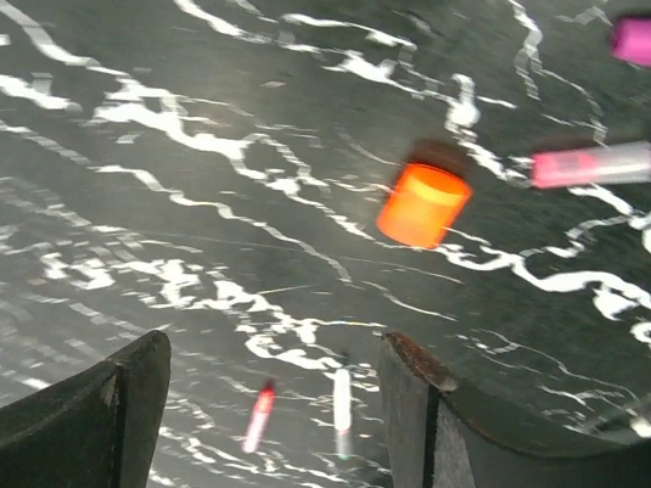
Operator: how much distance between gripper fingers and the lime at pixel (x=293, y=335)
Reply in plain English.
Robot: I can't tell, because I don't see any lime.
Operator: Point to an orange cap, then give the depth in millimetres.
Robot: (x=424, y=205), 211 millimetres
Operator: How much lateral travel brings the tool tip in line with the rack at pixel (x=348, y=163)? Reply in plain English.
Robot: This image doesn't seem to have a rack in it.
Operator: what sideways move puts the gripper in line with the pinkish cap at pixel (x=593, y=164)? Reply in plain English.
Robot: The lateral shift required before the jaws line up with the pinkish cap at pixel (x=593, y=164) is 116 millimetres right.
